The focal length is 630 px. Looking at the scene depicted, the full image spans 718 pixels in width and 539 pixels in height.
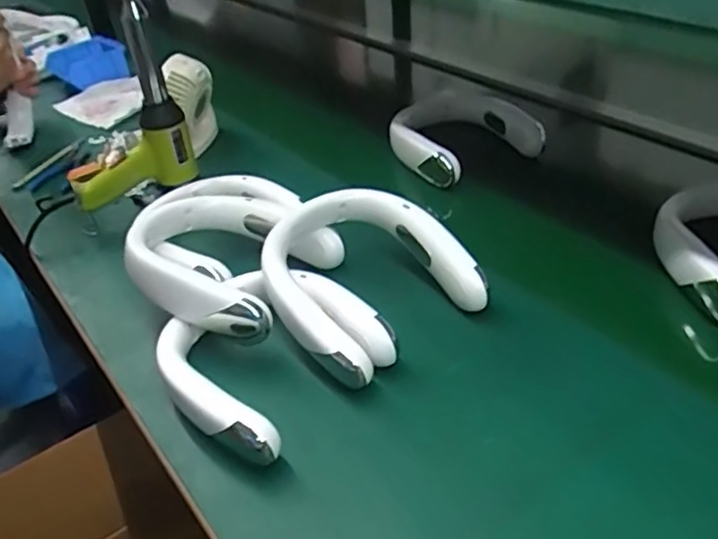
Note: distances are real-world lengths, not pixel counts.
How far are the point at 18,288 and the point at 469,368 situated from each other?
29.45 inches

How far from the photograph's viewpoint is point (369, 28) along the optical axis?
1.739m

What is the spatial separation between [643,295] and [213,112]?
26.26 inches

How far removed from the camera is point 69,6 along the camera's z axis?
1.425 meters

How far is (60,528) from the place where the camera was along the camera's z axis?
0.846 meters

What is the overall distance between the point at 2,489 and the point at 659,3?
1477 millimetres

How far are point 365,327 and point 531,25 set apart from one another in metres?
1.485

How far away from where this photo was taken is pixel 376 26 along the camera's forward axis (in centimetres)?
173.9

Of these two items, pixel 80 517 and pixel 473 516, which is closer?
pixel 473 516

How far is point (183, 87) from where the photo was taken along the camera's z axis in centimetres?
87.7

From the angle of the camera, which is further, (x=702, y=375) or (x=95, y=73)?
(x=95, y=73)

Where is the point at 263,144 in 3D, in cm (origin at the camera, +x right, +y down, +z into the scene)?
(-15.4, -20.1, 101.3)

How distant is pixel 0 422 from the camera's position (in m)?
1.335

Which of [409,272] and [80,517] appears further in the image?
[80,517]

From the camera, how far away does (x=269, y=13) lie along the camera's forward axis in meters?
1.618

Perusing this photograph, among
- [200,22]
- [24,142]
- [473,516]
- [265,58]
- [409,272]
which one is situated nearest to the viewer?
[473,516]

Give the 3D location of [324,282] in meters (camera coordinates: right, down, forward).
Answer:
(-0.035, 0.014, 0.647)

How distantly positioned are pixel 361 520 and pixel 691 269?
41.5cm

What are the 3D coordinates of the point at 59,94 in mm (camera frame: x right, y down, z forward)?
(-503, -295, 1055)

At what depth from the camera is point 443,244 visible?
0.650 meters

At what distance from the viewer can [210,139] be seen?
3.224 feet

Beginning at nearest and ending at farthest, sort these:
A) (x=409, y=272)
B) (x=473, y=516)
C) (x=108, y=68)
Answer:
(x=473, y=516) → (x=409, y=272) → (x=108, y=68)

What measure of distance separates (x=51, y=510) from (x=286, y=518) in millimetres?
481
